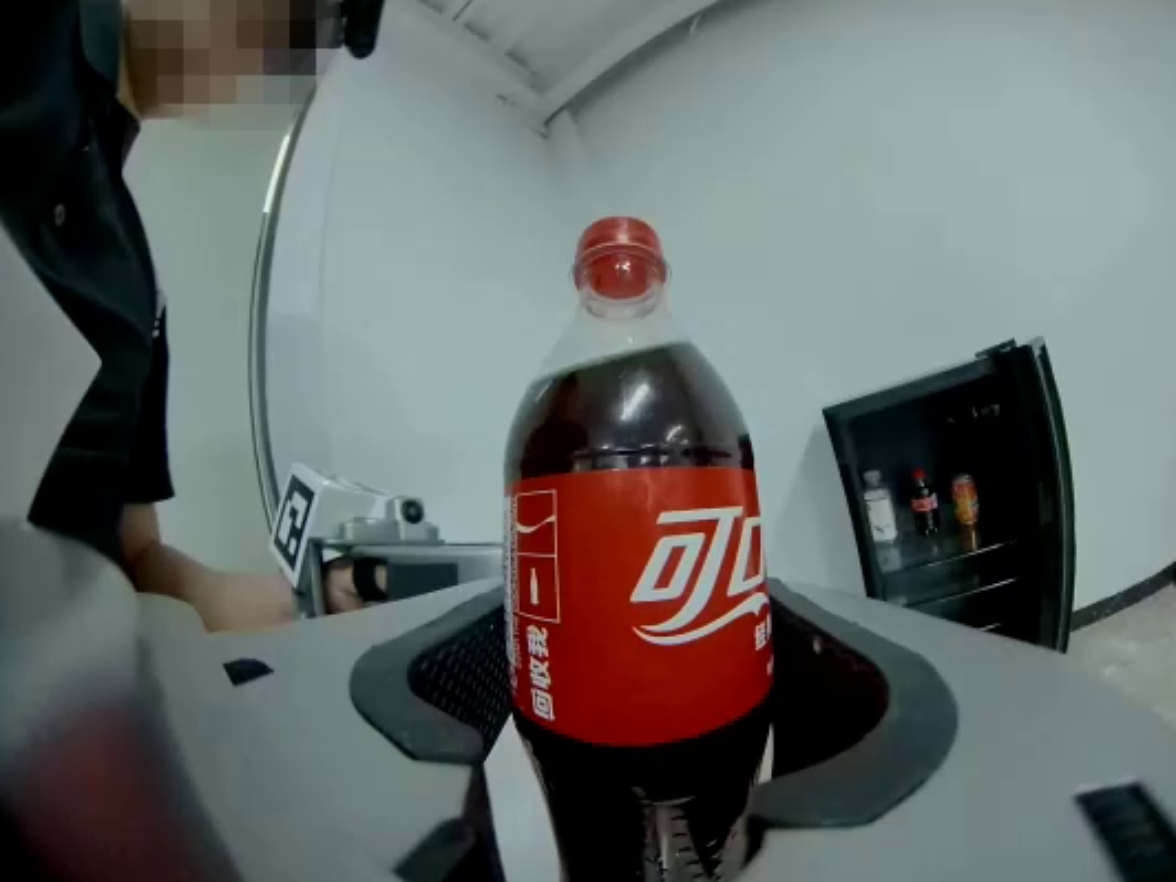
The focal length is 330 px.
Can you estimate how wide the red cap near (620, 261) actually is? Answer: 3.0 cm
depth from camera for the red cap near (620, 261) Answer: 10.4 cm
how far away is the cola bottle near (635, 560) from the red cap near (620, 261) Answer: 9.0 cm
